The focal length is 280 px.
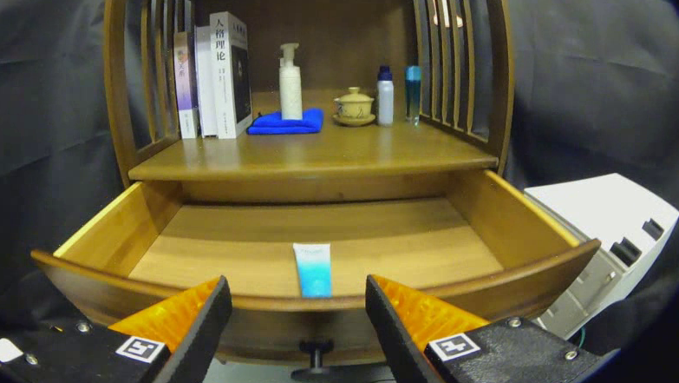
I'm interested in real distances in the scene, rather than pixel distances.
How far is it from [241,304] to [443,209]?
1.326ft

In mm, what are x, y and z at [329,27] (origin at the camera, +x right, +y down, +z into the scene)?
(-10, -430, 553)

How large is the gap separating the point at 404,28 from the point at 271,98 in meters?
0.387

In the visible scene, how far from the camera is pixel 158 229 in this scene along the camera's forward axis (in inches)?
14.37

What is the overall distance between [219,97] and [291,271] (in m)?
0.358

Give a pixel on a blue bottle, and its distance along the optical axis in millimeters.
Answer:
(414,93), 572 millimeters

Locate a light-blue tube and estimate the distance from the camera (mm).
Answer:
[312, 268], 327 mm

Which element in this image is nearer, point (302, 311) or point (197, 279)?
point (302, 311)

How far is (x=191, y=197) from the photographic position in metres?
0.457

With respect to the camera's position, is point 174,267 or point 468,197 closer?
point 174,267

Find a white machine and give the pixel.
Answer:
[608, 227]

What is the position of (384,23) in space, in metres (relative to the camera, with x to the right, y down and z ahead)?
(0.126, -0.451, 0.561)

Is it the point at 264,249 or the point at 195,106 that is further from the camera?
the point at 195,106

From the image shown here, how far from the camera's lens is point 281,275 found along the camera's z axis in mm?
326

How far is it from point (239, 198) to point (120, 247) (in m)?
0.235

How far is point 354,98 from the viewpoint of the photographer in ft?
1.767

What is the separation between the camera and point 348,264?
1.149 feet

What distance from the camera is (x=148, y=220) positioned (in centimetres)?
33.7

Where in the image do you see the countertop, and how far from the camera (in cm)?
(315, 159), 37.8 cm

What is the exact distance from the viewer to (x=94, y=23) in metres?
0.543

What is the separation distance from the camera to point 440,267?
0.338 metres

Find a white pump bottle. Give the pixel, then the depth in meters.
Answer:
(290,82), 0.511 meters

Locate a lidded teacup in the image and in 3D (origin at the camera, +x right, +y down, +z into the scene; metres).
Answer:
(353, 107), at (0.031, -0.189, 0.539)
